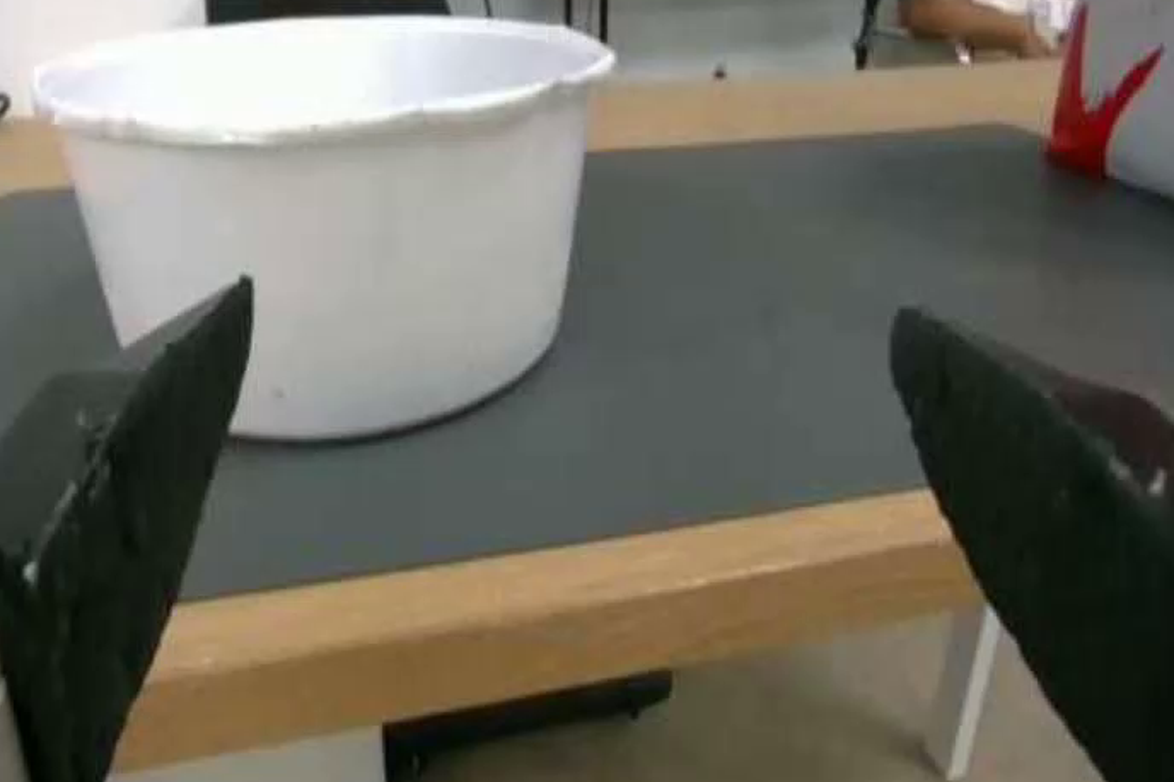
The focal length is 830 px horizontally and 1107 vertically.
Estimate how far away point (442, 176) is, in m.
0.28
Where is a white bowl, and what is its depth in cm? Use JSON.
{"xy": [383, 169], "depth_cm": 27.4}
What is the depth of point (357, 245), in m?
0.28
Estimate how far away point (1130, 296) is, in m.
0.42
